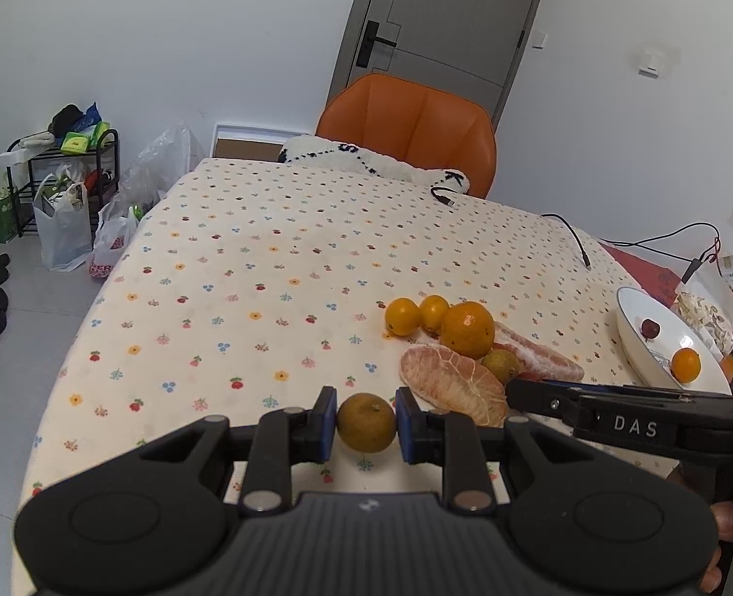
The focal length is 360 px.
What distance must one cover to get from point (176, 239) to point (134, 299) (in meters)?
0.084

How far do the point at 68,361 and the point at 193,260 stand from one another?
0.128 meters

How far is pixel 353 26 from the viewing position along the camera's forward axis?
1276 millimetres

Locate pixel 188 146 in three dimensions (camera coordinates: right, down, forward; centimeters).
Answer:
(-74.3, -63.7, 127.6)

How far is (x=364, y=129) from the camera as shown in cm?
90.8

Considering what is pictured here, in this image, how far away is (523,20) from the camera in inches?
51.91

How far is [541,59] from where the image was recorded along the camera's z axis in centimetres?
130.7

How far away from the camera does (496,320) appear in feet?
0.968

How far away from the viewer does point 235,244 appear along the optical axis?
289 millimetres

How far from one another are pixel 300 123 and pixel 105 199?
3.367 ft

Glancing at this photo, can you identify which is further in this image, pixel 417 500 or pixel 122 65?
pixel 122 65

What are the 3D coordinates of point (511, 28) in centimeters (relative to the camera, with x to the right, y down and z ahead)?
(73.9, -139.7, 135.0)

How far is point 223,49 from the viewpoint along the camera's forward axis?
4.020 feet

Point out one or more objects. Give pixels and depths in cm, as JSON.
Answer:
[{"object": "white plate", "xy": [631, 336], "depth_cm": 27.6}, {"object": "dull greenish-orange citrus", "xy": [366, 424], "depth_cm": 13.2}, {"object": "flowered desk", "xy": [256, 258], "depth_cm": 28.1}]

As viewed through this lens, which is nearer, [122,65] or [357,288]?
[357,288]

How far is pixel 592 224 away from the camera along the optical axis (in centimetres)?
112.5

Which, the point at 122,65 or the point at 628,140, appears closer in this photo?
the point at 628,140

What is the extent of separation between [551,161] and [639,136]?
0.474 m
